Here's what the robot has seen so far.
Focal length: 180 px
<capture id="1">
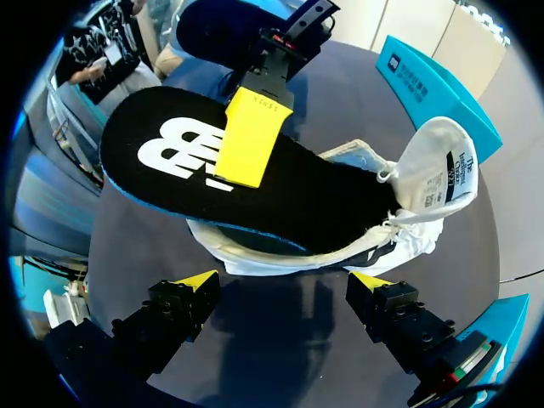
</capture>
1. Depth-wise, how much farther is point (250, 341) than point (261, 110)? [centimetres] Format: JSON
{"result_cm": 9.3}
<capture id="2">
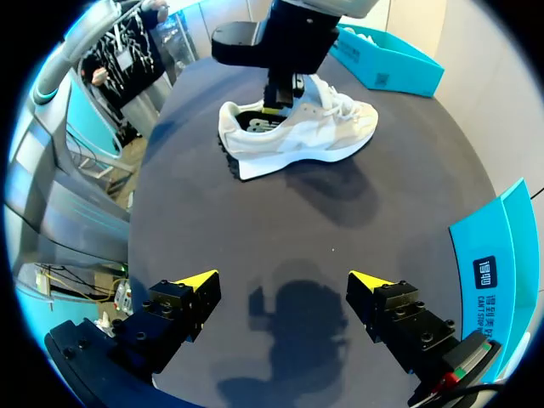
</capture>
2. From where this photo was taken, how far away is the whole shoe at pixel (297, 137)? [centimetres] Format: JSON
{"result_cm": 23.6}
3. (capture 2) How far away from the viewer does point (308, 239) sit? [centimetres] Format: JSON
{"result_cm": 25.4}
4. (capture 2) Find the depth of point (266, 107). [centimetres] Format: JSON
{"result_cm": 23.2}
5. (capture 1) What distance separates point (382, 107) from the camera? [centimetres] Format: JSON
{"result_cm": 30.3}
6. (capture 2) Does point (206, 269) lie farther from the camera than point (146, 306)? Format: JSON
{"result": true}
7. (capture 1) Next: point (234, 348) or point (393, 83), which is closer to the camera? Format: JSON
{"result": "point (234, 348)"}
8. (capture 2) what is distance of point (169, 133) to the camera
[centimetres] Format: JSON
{"result_cm": 37.5}
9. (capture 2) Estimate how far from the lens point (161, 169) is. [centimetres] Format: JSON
{"result_cm": 33.1}
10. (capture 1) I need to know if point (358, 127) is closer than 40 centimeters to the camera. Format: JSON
{"result": true}
